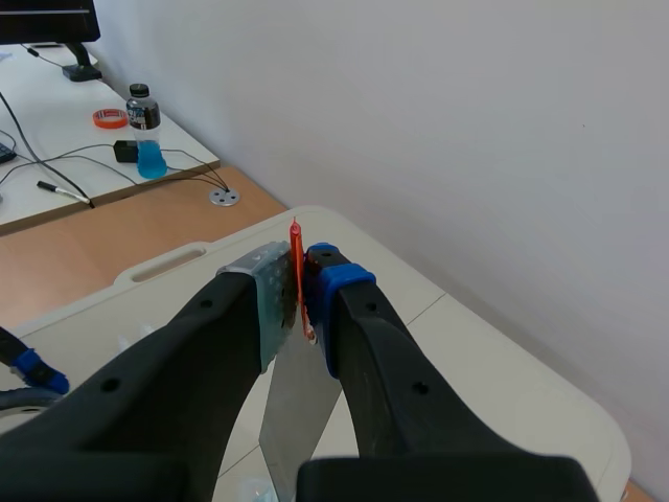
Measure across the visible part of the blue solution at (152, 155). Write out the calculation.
Actual span ≈ 8.9 cm
Edges: (152, 141), (152, 178)
Span in pixels = 178 - 141 = 37 px
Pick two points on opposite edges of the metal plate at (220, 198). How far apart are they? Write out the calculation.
Actual span ≈ 7.3 cm
Edges: (209, 199), (239, 196)
Span in pixels = √((239 - 209)² + (199 - 196)²) = 30 px
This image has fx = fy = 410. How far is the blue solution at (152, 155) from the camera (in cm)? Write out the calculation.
Depth = focal length × actual span / span in pixels = 410 × 8.9 / 37 = 98.6 cm
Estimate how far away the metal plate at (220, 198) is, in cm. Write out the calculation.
Depth = focal length × actual span / span in pixels = 410 × 7.3 / 30 = 99.8 cm
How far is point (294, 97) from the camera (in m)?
0.846
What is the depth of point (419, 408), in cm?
6.1
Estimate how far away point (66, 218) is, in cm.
88.0
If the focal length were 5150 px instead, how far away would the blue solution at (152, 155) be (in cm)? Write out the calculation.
Depth = focal length × actual span / span in pixels = 5150 × 8.9 / 37 = 1238.8 cm
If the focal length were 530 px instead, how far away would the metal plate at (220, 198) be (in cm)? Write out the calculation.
Depth = focal length × actual span / span in pixels = 530 × 7.3 / 30 = 129.0 cm
